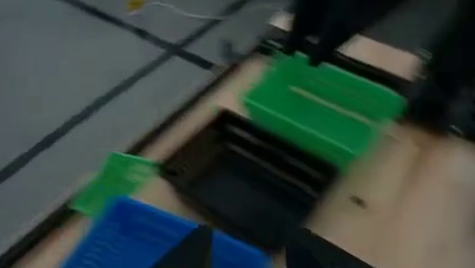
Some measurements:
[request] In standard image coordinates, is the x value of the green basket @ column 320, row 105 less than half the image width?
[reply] no
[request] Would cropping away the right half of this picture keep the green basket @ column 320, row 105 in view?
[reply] no
